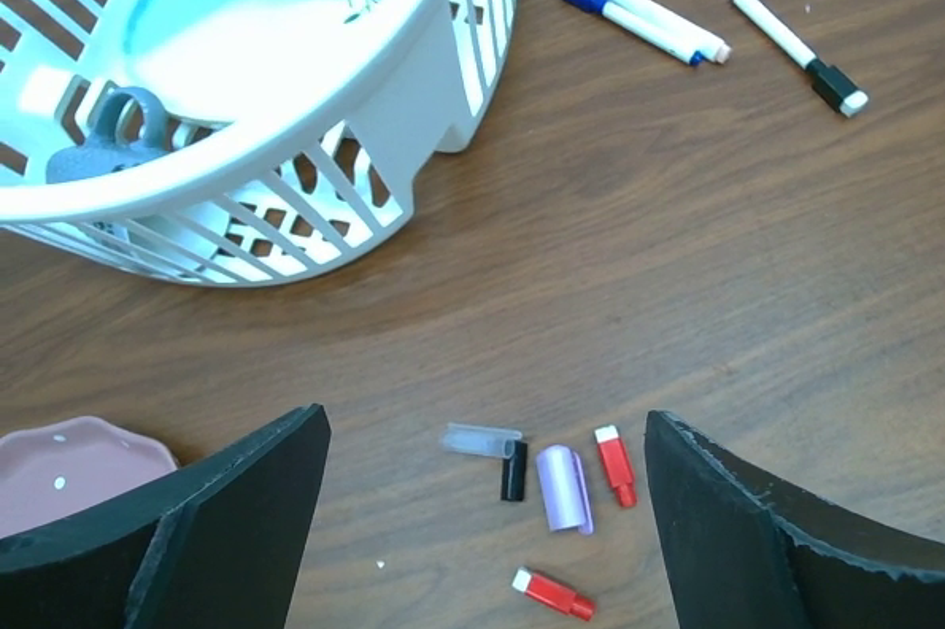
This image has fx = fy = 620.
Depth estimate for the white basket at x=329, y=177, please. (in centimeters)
27.8

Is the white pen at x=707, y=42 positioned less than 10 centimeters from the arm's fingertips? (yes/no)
No

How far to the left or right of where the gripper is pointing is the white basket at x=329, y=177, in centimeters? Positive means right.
-7.6

